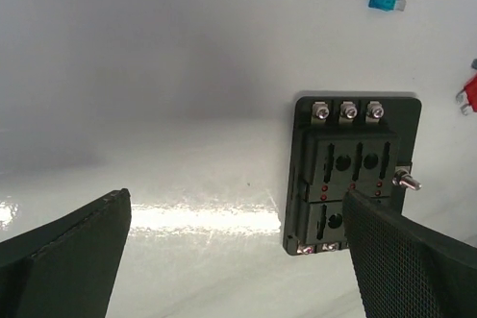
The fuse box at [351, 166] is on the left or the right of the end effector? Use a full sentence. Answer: To reach the fuse box at [351, 166], the hand has to go right.
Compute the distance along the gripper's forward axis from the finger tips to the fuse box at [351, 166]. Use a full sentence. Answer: Only counting the approach direction, the fuse box at [351, 166] is forward of the fingertip plane by 0.025 m.
